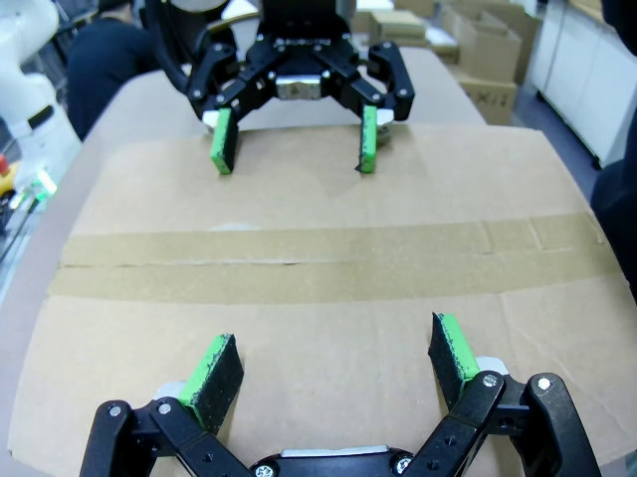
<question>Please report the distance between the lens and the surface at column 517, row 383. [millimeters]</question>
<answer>About 92 mm</answer>
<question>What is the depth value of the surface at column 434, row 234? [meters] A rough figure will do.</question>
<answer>About 0.19 m</answer>
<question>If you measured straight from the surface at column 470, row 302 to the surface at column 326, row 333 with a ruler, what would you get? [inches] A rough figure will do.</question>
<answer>About 3 in</answer>
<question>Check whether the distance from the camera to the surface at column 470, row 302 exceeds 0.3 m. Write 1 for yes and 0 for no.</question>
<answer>0</answer>
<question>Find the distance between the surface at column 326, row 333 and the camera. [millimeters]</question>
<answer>About 154 mm</answer>
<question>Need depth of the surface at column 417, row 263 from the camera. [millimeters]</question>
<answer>About 174 mm</answer>
